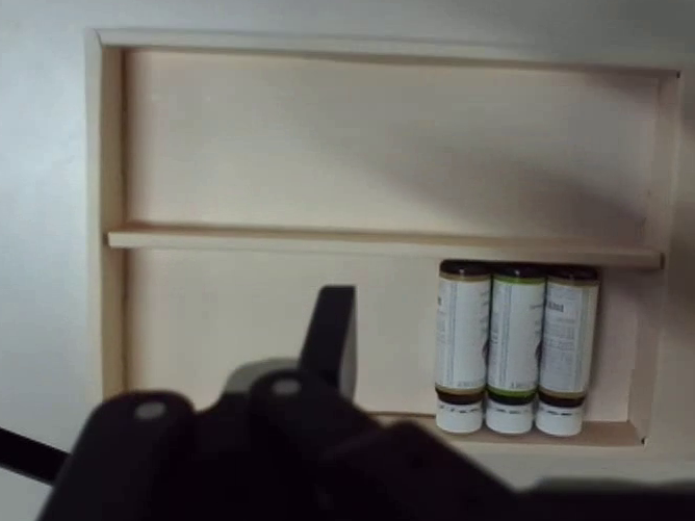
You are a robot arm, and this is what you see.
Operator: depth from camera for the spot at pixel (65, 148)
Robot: 35.5 cm.
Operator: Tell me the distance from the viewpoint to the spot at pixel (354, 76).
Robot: 34.3 cm.
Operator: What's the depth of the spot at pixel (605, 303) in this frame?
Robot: 35.7 cm.
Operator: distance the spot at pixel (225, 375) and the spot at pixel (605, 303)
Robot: 18.4 cm.
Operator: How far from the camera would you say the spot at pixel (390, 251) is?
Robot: 34.8 cm.
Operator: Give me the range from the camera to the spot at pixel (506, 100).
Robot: 34.2 cm.
